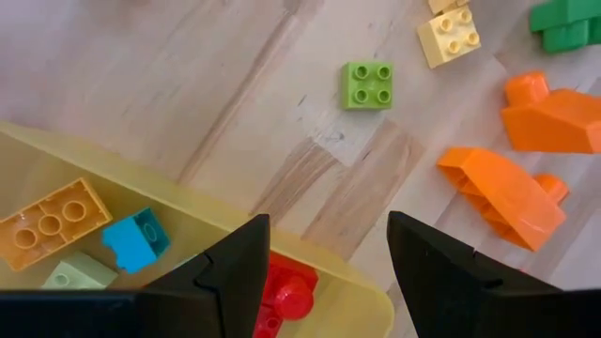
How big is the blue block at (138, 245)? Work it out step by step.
Physical size ≈ 3.1 cm
Edges: (124, 220), (149, 264)
Apparent size = sqrt((149 - 124)^2 + (264 - 220)^2) = 51 px
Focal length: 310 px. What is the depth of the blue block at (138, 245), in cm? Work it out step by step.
Depth = focal length * physical size / apparent size = 310 * 3.1 / 51 = 18.8 cm
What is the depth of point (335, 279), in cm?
24.2
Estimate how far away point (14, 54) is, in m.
0.194
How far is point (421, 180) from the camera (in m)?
0.244
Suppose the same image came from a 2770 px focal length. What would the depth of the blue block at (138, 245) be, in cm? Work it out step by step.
Depth = focal length * physical size / apparent size = 2770 * 3.1 / 51 = 168.4 cm
